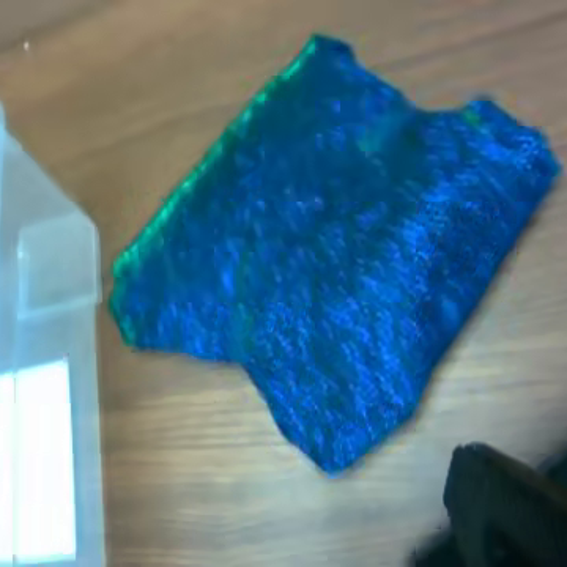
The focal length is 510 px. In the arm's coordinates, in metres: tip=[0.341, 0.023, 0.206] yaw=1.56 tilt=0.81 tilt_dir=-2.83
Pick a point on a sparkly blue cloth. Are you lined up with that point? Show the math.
Sparkly blue cloth: pixel (306, 268)
Going straight down, the gripper lands at: (331, 460)
Offset right in the image ≈ -0.004 m
Offset up in the image ≈ 0.103 m
Image right, in the arm's axes = (cos(yaw), sin(yaw)) = (cos(1.56), sin(1.56)) = (0.011, 1.000)
Image up, in the arm's axes = (-sin(yaw), cos(yaw)) = (-1.000, 0.011)
Move = offset right · image right + offset up · image up = -0.004 · (0.011, 1.000) + 0.103 · (-1.000, 0.011) = (-0.103, -0.003) m
Goal = tip + move = (0.341, 0.023) + (-0.103, -0.003) = (0.238, 0.020) m
Distance to move = √((-0.103)² + (-0.003)²) = 0.103 m
Lined up (within 0.02 m)? 0.103 ≥ 0.02, so no
